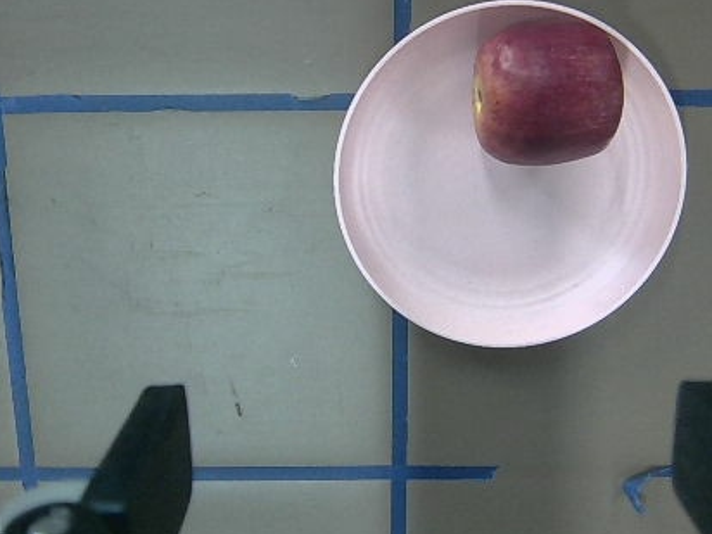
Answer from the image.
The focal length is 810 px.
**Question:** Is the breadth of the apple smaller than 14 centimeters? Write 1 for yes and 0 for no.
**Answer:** 1

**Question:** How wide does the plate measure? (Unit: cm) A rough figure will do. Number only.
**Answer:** 19

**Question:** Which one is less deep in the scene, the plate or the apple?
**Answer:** apple

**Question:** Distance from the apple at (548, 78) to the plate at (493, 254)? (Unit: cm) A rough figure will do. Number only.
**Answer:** 13

